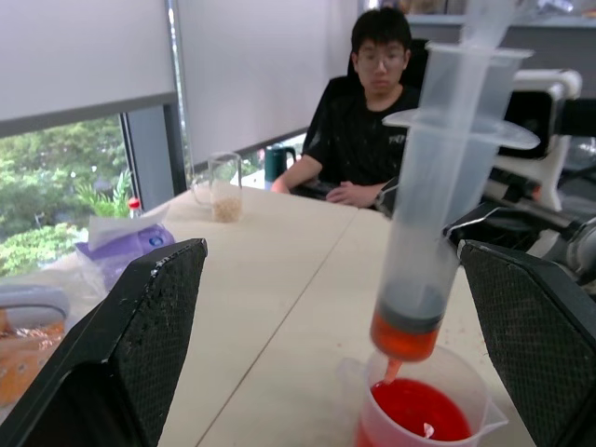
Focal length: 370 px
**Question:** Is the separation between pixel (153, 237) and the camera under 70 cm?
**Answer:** Yes

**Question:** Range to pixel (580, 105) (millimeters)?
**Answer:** 185

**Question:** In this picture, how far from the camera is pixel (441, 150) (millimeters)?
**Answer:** 148

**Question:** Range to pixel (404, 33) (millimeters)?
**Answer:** 1024

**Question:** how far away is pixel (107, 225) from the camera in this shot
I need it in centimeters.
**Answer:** 45.8

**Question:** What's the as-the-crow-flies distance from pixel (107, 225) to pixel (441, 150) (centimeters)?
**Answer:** 43.2

